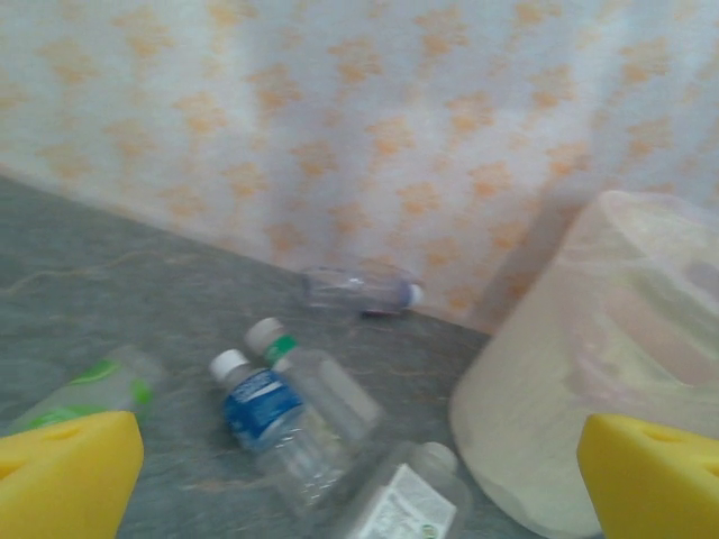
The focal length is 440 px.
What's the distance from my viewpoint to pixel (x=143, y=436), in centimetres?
38.0 cm
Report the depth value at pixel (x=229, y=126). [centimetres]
51.9 cm
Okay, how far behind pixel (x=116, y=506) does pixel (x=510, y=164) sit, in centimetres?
46.3 cm
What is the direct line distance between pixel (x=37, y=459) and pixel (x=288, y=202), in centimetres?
52.7 cm
